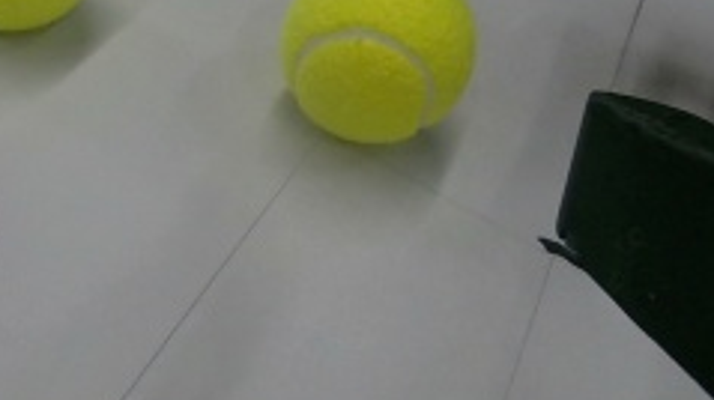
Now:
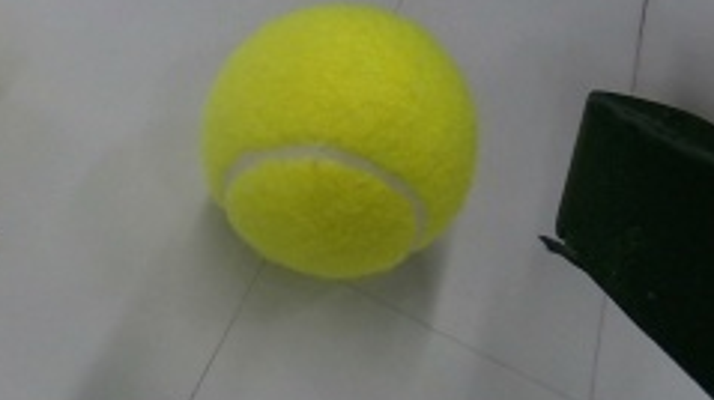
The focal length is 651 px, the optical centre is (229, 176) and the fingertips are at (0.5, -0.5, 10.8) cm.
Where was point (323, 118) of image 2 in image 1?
[366, 11]
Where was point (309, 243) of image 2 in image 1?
[351, 100]
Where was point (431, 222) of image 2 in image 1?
[437, 94]
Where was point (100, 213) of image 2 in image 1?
[202, 97]
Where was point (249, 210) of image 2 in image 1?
[312, 79]
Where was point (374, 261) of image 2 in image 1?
[397, 122]
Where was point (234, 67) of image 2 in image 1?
out of view
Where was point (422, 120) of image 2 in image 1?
[433, 18]
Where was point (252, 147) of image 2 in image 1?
[317, 33]
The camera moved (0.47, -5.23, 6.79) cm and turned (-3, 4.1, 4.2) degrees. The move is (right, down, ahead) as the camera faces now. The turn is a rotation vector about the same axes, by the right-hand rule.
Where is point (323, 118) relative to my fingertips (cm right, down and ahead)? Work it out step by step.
Same point in image 1: (366, 11)
Lens distortion: small
Without the rotation = (366, 11) rotated by (3, -4.1, -4.2) degrees = (306, -32)
Parallax in y = -32 - 118 = -150 px
Pixels from centre = -32 - 176 = -208 px
Depth = (focal length * move down - pixels from centre * move ahead) / parallax = (651 * (-5.23) - (-208) * 6.79) / (-150) = (-3404.73 - (-1412.32)) / (-150) = -1992.41 / (-150) = 13.3 cm
Right of the camera = (x - centre x) * depth / focal length = (323 - 229) * 13.3 / 651 = 1.9 cm
Down from the camera = (y - centre y) * depth / focal length = (118 - 176) * 13.3 / 651 = -1.2 cm
From the fingertips = (right, down, depth) - fingertips = (1.9, -1.2, 13.3) - (0.5, -0.5, 10.8) = (1.4, -0.7, 2.5) cm
Between the fingers? no
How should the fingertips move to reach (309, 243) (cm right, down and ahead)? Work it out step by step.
Same point in image 1: (351, 100)
Lens distortion: small
Without the rotation = (351, 100) rotated by (3, -4.1, -4.2) degrees = (297, 59)
Parallax in y = 59 - 243 = -184 px
Pixels from centre = 59 - 176 = -117 px
Depth = (focal length * move down - pixels from centre * move ahead) / parallax = (651 * (-5.23) - (-117) * 6.79) / (-184) = (-3404.73 - (-794.43)) / (-184) = -2610.3 / (-184) = 14.2 cm
Right of the camera = (x - centre x) * depth / focal length = (309 - 229) * 14.2 / 651 = 1.7 cm
Down from the camera = (y - centre y) * depth / focal length = (243 - 176) * 14.2 / 651 = 1.5 cm
From the fingertips = (right, down, depth) - fingertips = (1.7, 1.5, 14.2) - (0.5, -0.5, 10.8) = (1.2, 2.0, 3.4) cm
Between the fingers? no
